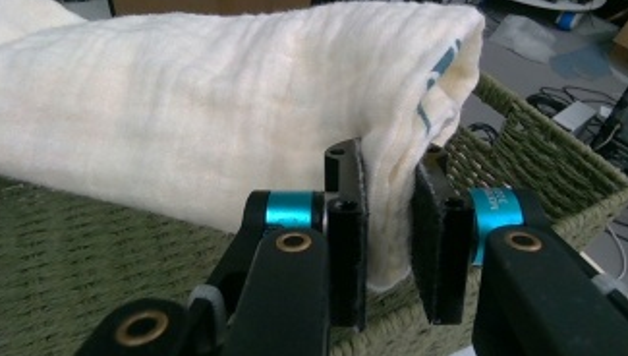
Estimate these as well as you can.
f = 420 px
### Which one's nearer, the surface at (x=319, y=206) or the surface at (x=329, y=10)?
The surface at (x=319, y=206).

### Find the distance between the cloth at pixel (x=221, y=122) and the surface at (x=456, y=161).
25.6 cm.

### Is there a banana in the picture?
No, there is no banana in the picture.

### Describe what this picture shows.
A black gripper with bright blue bands pinches the edge of a cream-white cloth above a green woven basket, with cables on the floor in the background.

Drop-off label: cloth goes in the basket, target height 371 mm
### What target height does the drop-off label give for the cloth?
The label gives a target height of 371 mm.

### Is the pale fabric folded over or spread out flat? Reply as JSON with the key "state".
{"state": "folded over"}

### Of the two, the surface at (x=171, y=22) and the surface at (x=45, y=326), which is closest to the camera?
The surface at (x=171, y=22).

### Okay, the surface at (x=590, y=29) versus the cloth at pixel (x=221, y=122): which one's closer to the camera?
The cloth at pixel (x=221, y=122).

